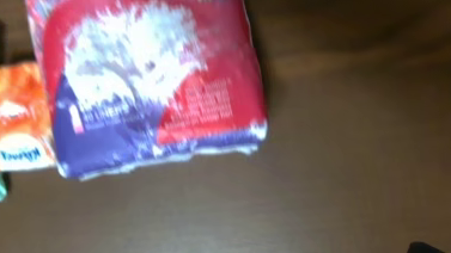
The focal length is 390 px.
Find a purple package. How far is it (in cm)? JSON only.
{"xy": [140, 28], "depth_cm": 22.1}
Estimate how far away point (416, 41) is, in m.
0.25
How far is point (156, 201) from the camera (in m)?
0.28
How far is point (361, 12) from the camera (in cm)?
25.5
